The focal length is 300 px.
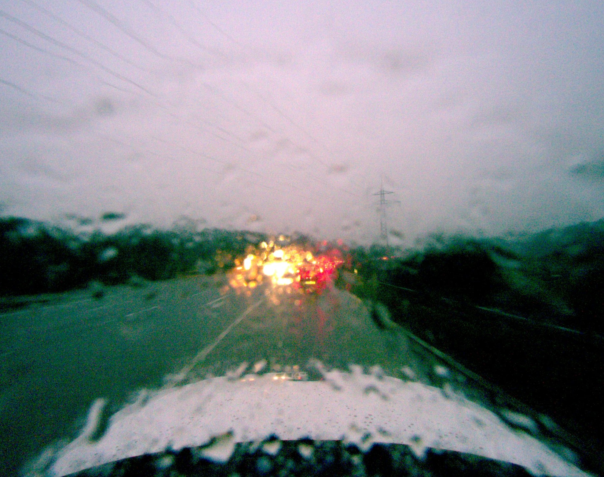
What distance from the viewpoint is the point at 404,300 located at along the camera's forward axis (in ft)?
32.6

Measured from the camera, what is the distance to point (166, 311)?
8.88 meters

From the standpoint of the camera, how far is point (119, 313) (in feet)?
28.8

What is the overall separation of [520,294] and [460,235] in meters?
6.01

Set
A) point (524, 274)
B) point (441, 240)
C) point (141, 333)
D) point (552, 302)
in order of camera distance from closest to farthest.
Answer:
point (141, 333) < point (552, 302) < point (524, 274) < point (441, 240)

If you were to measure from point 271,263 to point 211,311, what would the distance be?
176ft

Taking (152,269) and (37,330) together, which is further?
(152,269)

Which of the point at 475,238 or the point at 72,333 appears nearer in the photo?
the point at 72,333

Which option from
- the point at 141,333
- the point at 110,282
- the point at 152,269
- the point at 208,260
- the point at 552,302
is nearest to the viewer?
the point at 141,333

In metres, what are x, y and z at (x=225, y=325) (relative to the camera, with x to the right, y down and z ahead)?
(-1.79, 2.01, 6.77)

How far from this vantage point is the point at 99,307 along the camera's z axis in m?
9.84

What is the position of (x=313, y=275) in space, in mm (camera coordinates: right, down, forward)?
(505, 1712, 13690)

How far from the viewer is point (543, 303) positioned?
8.35 meters

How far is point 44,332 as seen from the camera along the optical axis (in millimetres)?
6377

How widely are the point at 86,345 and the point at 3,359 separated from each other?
43.7 inches

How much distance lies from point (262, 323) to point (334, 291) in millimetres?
6982

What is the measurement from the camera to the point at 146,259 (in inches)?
1001

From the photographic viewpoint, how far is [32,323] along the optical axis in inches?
296

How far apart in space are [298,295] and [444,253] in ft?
25.1

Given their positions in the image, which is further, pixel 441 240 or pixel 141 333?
pixel 441 240

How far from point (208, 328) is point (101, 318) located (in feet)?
12.4

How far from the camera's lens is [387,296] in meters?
11.5

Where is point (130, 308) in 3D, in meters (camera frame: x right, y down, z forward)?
(-5.72, 2.33, 9.61)
